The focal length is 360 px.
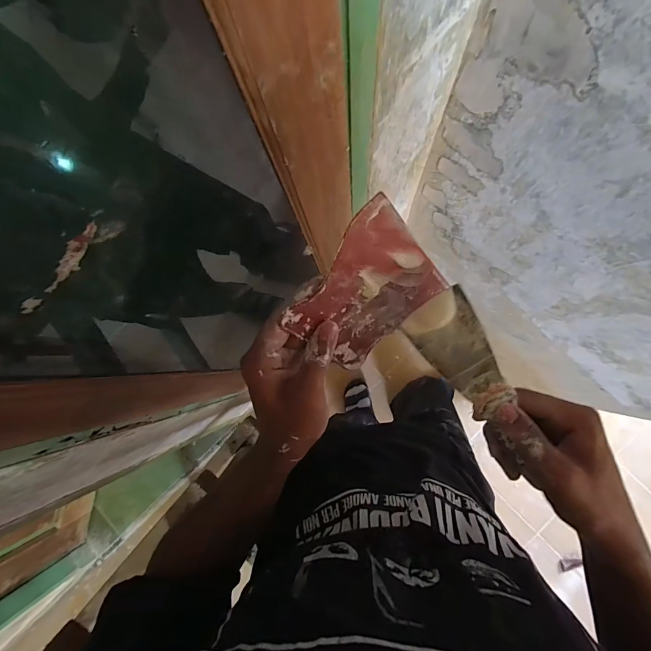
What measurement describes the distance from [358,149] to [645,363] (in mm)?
543

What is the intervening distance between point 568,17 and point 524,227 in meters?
0.278

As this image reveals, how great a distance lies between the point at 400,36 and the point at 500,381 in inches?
10.97

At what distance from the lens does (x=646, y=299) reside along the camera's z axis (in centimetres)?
45.8

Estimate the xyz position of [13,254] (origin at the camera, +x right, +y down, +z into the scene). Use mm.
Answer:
(-159, -36, 182)

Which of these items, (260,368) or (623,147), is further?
(623,147)

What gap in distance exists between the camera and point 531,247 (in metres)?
0.554

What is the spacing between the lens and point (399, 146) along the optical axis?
1.503 ft

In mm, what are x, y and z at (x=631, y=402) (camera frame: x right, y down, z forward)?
(569, 143, 666)

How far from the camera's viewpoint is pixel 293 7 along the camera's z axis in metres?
0.185

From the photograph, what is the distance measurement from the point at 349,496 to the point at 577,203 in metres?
0.424

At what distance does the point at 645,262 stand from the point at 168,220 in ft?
1.670

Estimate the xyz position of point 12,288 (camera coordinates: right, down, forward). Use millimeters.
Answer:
(-171, -20, 196)

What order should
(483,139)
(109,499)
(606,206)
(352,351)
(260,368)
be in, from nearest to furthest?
(260,368), (352,351), (606,206), (483,139), (109,499)

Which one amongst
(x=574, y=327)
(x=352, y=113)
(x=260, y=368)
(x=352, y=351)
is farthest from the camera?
(x=574, y=327)

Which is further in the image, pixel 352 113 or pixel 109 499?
pixel 109 499

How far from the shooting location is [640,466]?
1338 millimetres

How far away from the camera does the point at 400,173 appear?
1.806 feet

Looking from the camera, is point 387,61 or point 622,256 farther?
point 622,256

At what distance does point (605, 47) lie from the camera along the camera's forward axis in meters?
0.287

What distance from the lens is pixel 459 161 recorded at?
1.736ft

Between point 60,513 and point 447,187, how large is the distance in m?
1.506

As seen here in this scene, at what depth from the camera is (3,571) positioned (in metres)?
1.012
